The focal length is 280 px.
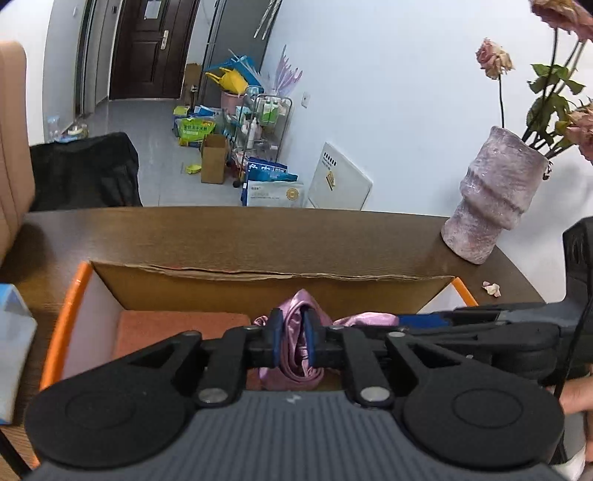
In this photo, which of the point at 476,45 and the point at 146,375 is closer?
the point at 146,375

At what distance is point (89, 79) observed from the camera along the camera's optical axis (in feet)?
7.05

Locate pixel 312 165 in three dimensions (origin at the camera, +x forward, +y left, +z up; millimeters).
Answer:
(1404, -90, 428)

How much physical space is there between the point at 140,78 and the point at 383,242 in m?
4.34

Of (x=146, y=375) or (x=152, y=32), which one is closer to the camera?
(x=146, y=375)

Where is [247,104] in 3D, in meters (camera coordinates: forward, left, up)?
(1.674, 0.326, 0.962)

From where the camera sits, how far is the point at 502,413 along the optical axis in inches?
1.63

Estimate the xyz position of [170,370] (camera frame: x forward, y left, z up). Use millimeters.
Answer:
(65, 34, -34)

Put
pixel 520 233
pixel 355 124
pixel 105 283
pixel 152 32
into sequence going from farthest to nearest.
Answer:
pixel 152 32 > pixel 355 124 > pixel 520 233 > pixel 105 283

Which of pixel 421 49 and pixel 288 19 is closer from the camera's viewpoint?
pixel 421 49

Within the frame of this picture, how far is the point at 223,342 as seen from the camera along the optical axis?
8.7 cm

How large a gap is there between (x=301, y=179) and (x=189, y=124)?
1318 mm

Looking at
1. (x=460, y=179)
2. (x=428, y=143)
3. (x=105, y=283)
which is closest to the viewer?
(x=105, y=283)

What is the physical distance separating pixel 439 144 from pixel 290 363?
0.81 m

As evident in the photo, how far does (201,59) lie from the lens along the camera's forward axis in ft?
10.46

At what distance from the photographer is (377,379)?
0.215 ft

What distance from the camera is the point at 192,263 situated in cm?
26.4

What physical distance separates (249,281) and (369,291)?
4.04 inches

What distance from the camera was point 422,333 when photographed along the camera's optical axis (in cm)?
13.3

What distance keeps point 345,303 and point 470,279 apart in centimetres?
29.1

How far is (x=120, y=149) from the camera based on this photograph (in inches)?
27.10

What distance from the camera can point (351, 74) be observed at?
3.507 ft

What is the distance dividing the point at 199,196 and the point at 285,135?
0.68 meters
